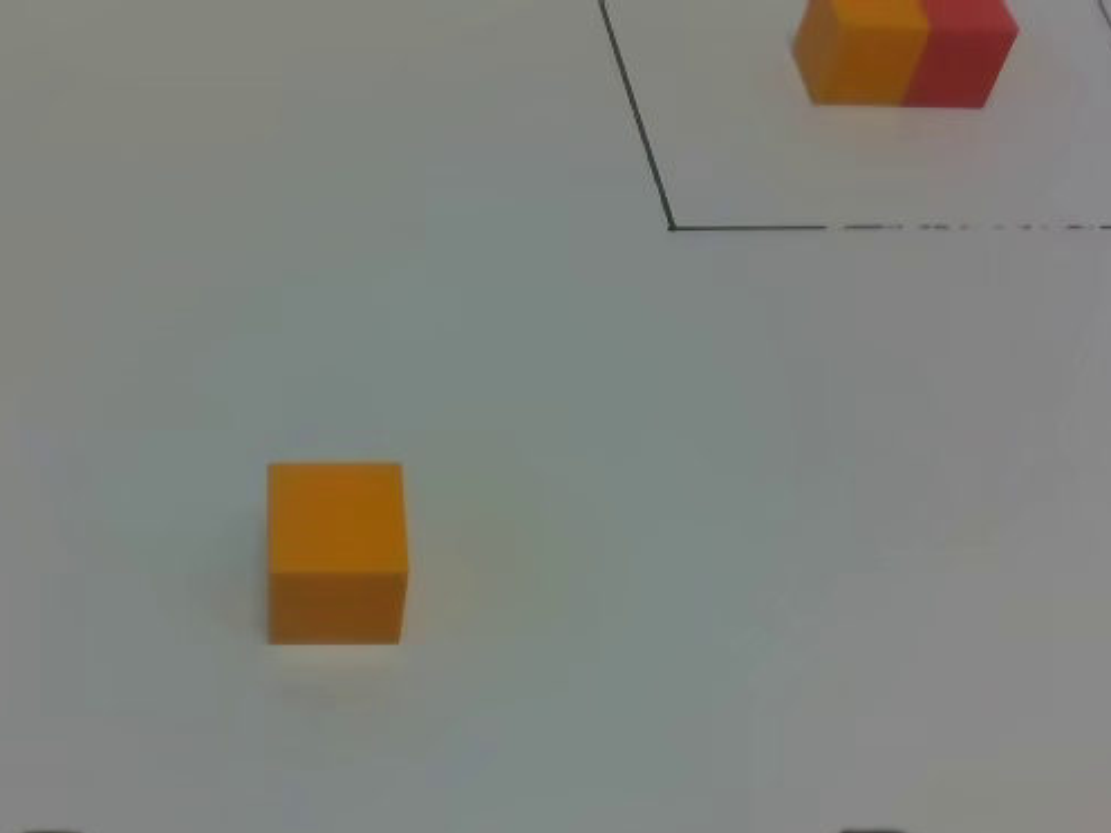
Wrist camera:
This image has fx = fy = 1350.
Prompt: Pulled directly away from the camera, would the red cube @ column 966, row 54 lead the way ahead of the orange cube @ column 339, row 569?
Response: yes

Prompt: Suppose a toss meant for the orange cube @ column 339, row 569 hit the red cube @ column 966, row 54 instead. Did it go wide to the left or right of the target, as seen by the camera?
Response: right

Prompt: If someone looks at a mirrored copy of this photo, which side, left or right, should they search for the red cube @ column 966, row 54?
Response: left

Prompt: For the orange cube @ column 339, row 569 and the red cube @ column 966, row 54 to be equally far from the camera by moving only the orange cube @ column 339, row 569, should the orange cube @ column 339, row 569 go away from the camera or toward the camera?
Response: away from the camera

